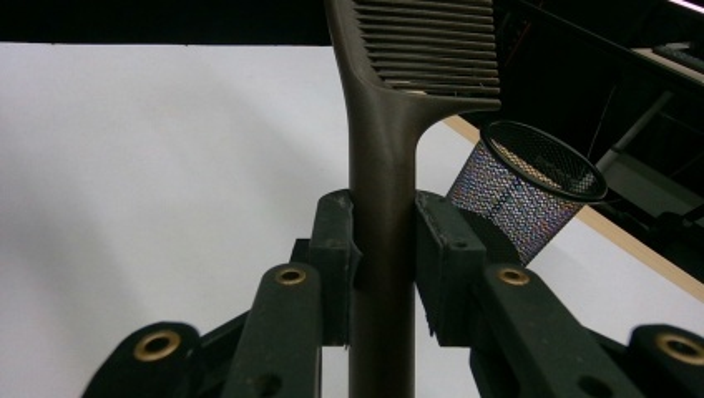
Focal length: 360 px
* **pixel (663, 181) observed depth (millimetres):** 1346
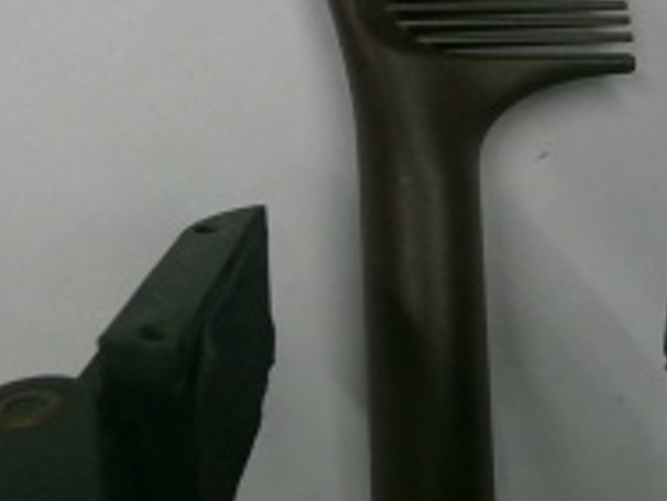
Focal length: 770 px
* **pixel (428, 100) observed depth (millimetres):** 118
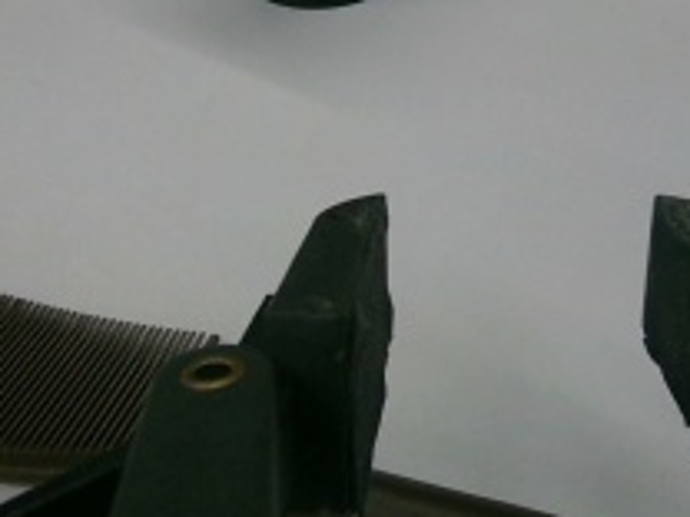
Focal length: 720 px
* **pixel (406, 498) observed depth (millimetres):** 168
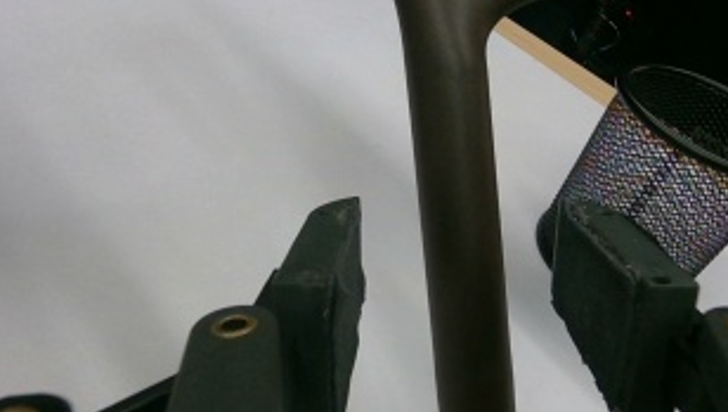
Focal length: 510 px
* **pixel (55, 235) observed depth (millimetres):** 220
